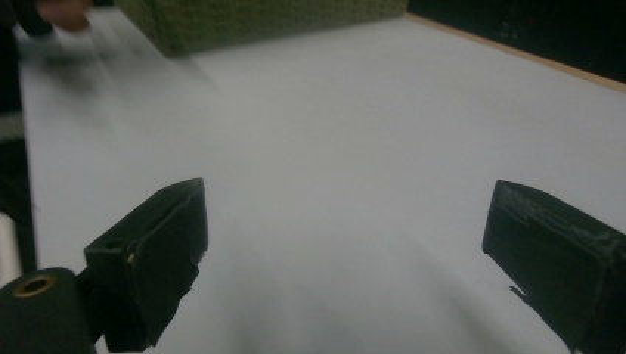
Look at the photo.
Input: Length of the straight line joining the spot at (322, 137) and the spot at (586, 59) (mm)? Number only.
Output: 1585
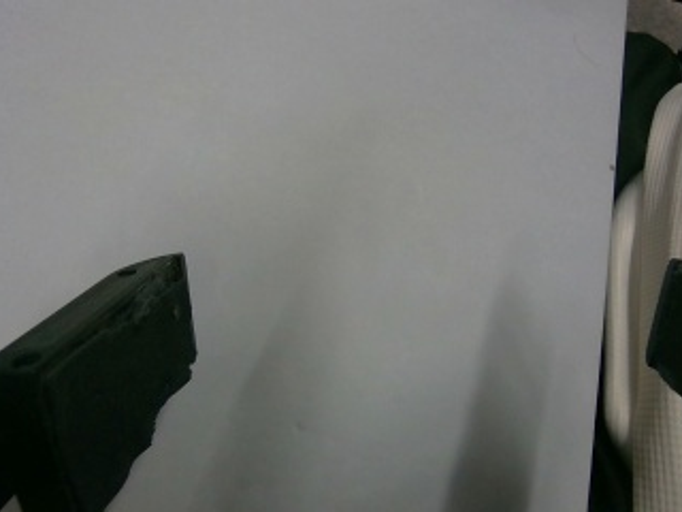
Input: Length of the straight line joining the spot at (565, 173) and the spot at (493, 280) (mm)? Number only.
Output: 56
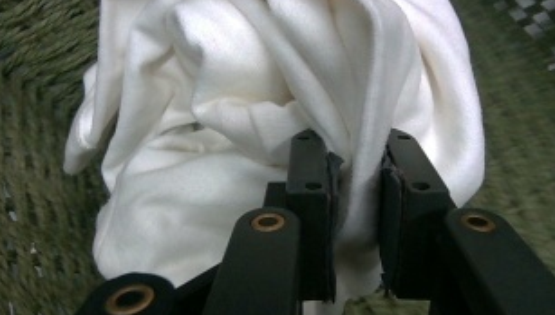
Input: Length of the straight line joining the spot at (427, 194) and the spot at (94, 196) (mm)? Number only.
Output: 199
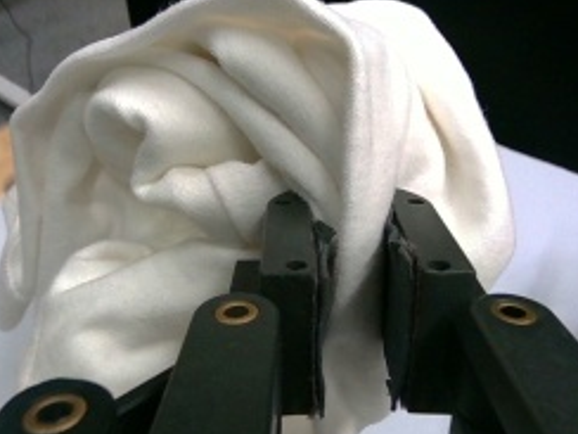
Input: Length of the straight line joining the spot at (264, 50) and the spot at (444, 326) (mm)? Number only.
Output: 59
